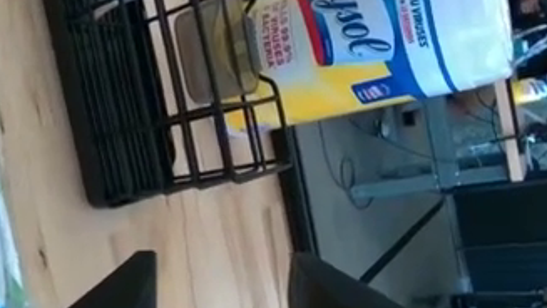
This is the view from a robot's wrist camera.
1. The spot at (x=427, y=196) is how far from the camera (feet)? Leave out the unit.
16.1
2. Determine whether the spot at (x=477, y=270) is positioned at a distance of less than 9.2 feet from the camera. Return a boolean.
false
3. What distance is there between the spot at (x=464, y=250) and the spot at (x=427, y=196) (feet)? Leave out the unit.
2.5
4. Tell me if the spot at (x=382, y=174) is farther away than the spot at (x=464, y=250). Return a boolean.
false
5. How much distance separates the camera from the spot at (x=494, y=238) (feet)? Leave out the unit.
17.0
